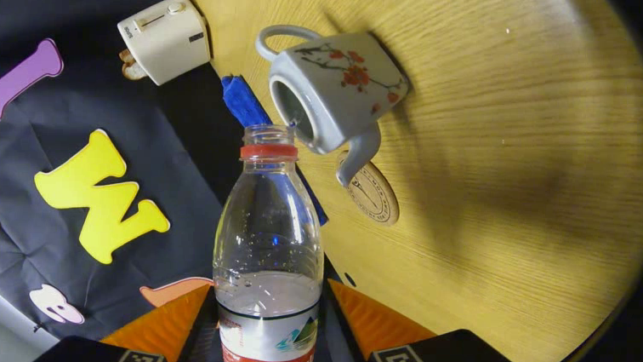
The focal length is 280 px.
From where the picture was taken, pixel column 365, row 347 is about 7.8 cm away.
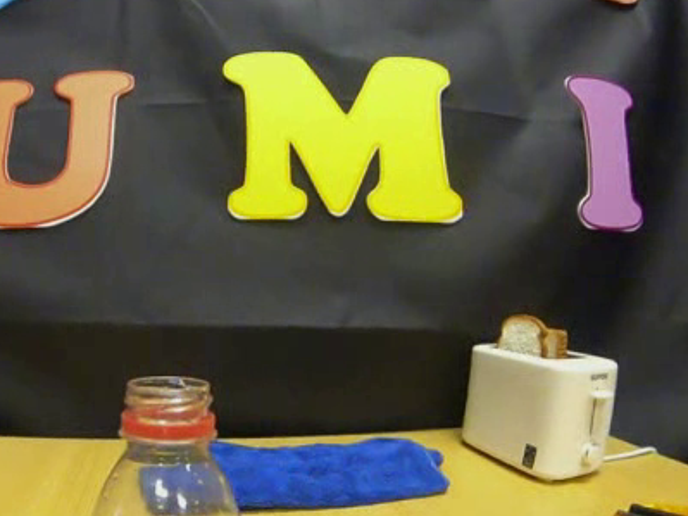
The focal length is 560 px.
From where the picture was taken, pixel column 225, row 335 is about 68.1 cm away.
